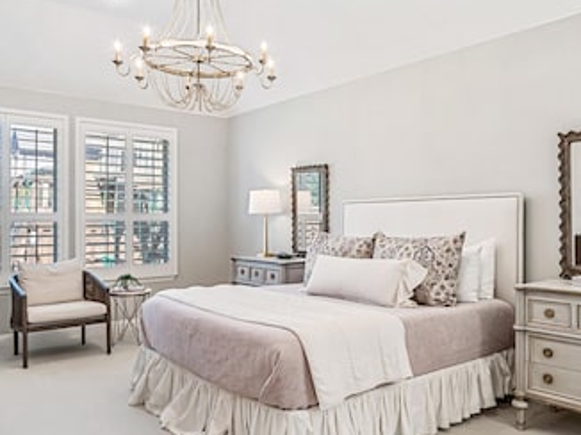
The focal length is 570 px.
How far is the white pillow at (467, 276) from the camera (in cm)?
392.8
